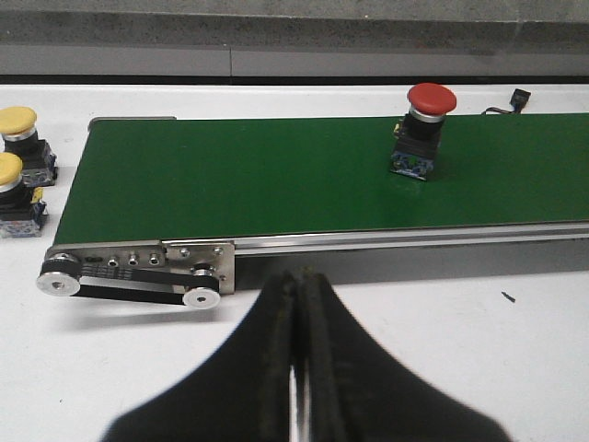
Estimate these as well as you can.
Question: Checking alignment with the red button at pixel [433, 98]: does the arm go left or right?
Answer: Right

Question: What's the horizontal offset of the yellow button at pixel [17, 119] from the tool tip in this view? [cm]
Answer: Left 24.7 cm

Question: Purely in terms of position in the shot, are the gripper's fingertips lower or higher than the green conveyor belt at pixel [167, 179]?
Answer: Lower

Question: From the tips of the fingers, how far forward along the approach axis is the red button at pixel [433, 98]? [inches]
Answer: 10.7 in

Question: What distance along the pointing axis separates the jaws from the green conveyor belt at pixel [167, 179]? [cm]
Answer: 26.8 cm

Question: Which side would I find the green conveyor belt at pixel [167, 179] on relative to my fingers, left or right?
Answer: Left

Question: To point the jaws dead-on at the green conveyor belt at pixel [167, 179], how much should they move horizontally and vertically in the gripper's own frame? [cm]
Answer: Left 10.4 cm, down 4.4 cm

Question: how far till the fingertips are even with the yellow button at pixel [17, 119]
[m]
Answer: 0.321 m

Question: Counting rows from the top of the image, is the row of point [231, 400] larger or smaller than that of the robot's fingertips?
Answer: Larger

